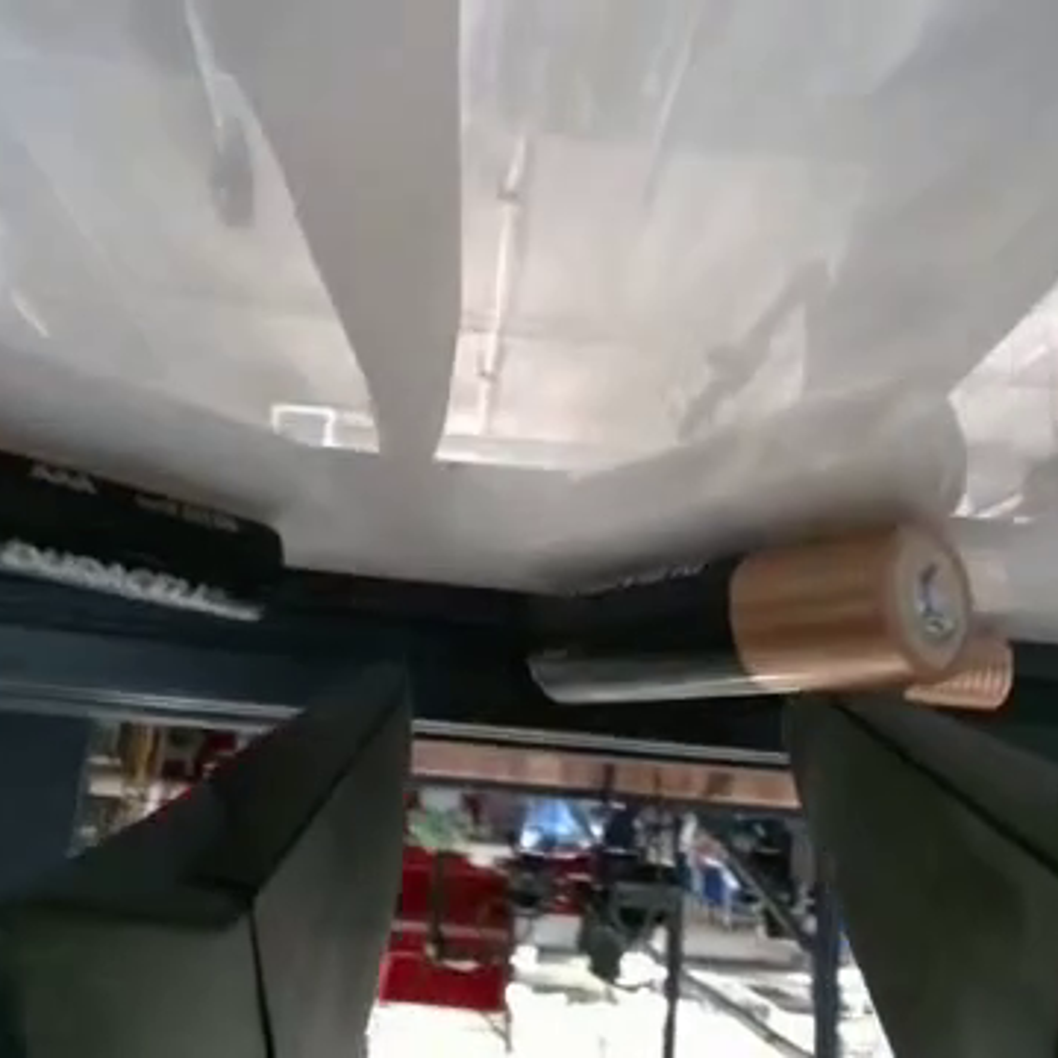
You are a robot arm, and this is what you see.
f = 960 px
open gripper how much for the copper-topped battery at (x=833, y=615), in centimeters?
around 1.3 centimeters
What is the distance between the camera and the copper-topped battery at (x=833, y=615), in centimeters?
around 8.1 centimeters
